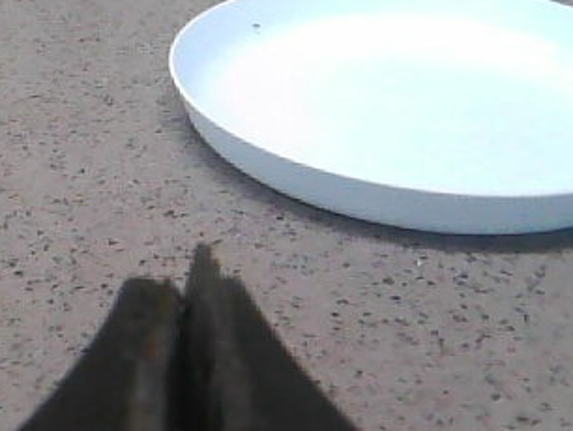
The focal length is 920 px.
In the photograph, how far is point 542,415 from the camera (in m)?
0.218

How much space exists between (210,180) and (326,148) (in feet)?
0.149

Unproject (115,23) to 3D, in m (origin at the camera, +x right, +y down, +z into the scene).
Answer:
(-0.078, -0.087, 0.407)

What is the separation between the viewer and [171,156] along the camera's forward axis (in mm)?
305

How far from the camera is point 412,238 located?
274 millimetres

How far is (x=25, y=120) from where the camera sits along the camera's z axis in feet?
1.050

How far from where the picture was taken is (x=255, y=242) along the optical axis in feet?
0.873

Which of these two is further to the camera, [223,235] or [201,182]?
[201,182]

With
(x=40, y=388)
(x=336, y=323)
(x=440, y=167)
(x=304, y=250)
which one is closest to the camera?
(x=40, y=388)

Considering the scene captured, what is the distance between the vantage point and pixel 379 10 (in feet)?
1.344

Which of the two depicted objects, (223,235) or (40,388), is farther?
(223,235)

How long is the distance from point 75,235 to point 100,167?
40 millimetres

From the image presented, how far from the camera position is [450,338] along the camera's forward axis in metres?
0.237

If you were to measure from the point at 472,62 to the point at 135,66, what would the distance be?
13.9 cm

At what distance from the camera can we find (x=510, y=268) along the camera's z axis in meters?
0.265

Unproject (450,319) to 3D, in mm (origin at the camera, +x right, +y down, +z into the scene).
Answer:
(41, 26, 243)

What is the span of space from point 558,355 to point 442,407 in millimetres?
37

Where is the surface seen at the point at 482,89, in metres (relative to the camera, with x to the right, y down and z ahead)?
(0.076, -0.050, 0.366)

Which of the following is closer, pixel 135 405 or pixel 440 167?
pixel 135 405

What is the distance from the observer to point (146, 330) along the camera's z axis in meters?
0.103

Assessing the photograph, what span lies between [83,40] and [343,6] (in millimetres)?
117

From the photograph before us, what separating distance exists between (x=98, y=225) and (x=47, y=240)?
0.016 meters

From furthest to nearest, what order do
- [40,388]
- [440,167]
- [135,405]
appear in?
[440,167] → [40,388] → [135,405]
